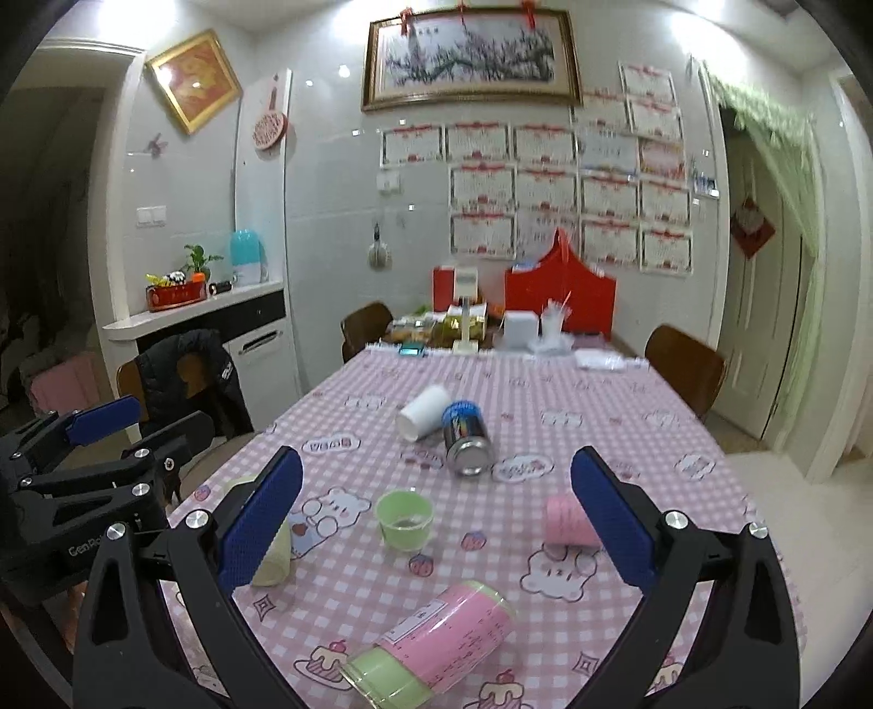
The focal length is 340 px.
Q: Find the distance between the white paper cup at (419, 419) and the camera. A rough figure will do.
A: Roughly 51 centimeters from the viewpoint.
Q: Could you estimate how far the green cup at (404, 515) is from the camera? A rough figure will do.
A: That's 36 centimeters.
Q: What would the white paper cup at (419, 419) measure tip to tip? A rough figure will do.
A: About 10 centimeters.
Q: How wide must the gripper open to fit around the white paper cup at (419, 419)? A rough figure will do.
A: My estimate is 6 centimeters.
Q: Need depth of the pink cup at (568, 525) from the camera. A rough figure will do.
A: 29 centimeters, roughly.
